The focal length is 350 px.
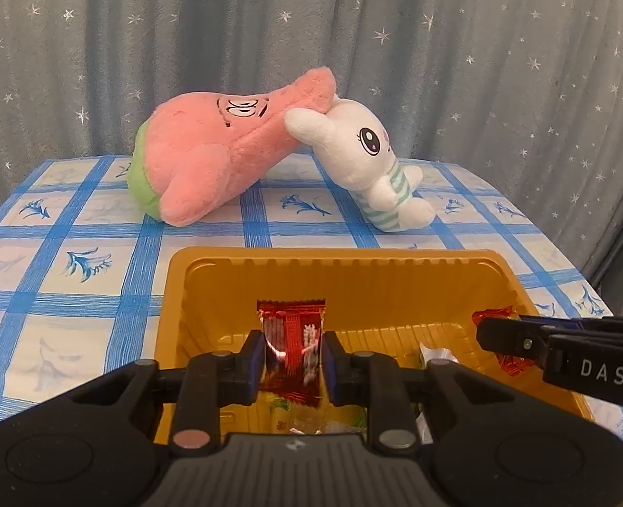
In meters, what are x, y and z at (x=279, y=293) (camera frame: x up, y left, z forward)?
(-0.029, 0.023, 0.250)

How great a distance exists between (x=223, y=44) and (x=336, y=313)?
51.5 centimetres

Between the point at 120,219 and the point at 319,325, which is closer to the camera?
the point at 319,325

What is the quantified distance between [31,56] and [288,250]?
55.7 centimetres

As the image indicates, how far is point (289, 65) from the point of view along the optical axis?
0.467 m

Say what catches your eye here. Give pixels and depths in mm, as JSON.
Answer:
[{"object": "red snack", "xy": [291, 345], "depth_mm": 154}, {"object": "pink plush", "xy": [220, 153], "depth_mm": 312}, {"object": "tray", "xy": [342, 256], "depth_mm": 248}, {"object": "white rabbit", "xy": [370, 162], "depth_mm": 332}, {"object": "starred curtain", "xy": [445, 49], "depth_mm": 556}]

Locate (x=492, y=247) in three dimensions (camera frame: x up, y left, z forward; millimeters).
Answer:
(7, -238, 420)

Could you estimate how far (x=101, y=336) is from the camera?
238mm

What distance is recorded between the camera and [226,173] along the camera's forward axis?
0.314 meters

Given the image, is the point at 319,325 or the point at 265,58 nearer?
the point at 319,325

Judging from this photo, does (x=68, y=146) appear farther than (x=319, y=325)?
Yes

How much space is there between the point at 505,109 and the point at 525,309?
0.595m

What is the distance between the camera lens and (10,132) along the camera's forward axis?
1.428ft

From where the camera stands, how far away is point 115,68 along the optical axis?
1.451 feet

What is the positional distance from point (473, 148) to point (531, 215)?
0.413 metres

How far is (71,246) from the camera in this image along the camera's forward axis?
308 mm

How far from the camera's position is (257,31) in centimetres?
46.2

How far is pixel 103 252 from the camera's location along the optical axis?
31.1 cm
